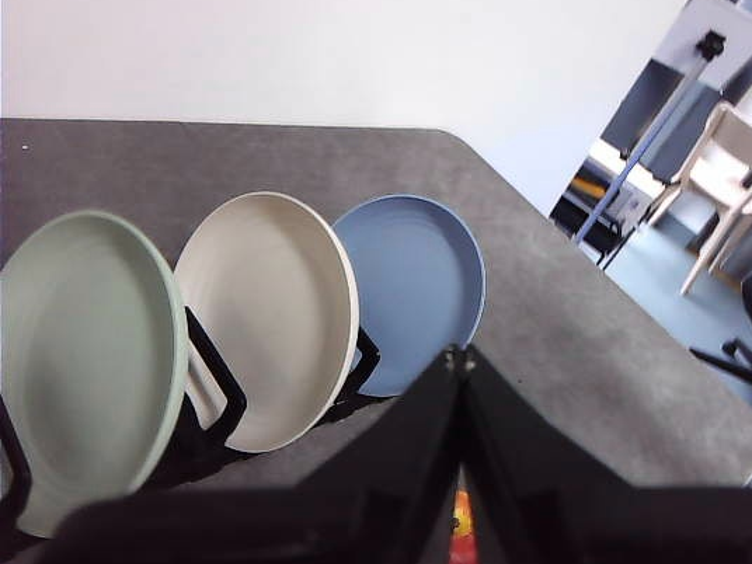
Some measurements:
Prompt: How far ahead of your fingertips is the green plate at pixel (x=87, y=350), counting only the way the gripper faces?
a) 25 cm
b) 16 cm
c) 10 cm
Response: a

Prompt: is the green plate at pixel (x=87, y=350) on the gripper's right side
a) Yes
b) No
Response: b

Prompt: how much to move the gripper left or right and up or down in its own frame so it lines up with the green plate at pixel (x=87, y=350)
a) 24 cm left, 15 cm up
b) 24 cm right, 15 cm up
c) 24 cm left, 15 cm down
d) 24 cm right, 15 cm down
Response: c

